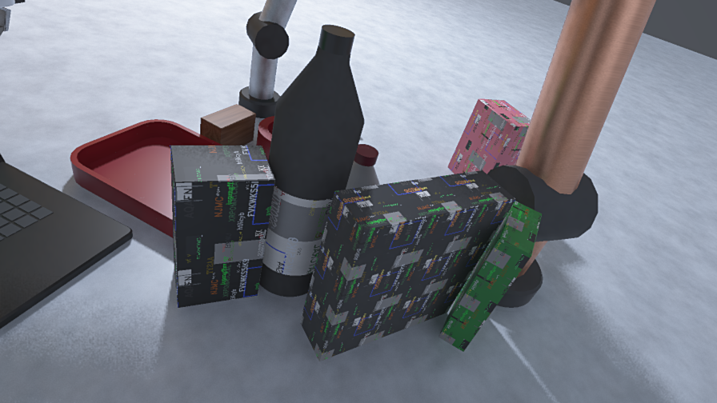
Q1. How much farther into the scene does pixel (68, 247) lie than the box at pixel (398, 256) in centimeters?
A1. Roughly 8.4 cm.

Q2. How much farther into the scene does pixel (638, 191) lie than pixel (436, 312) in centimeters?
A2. Roughly 48.5 cm.

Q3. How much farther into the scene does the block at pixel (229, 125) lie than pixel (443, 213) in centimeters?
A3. Roughly 29.9 cm.

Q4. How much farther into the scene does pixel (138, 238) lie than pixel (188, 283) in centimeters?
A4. Roughly 8.1 cm.

